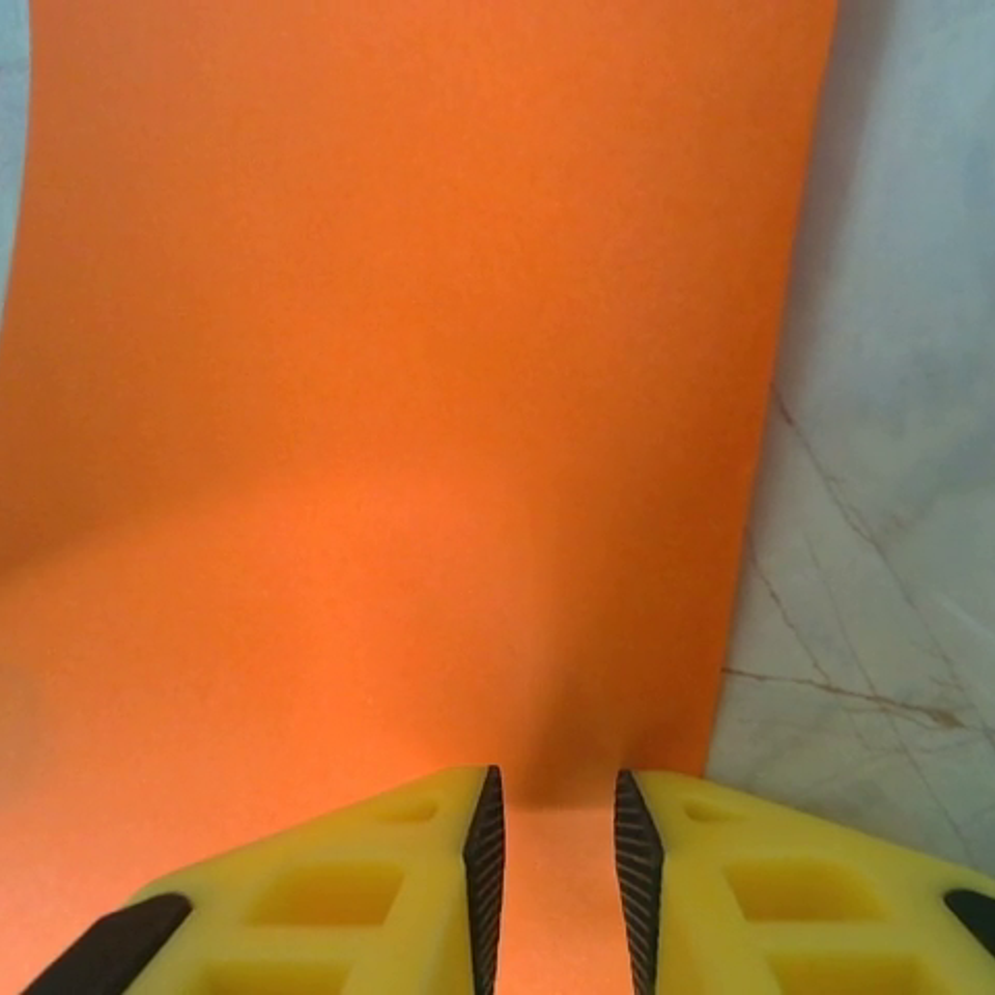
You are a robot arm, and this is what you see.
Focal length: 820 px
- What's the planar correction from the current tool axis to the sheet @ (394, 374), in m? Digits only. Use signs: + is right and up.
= -0.018, 0.047
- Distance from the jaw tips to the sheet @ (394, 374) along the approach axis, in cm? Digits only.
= 1.4
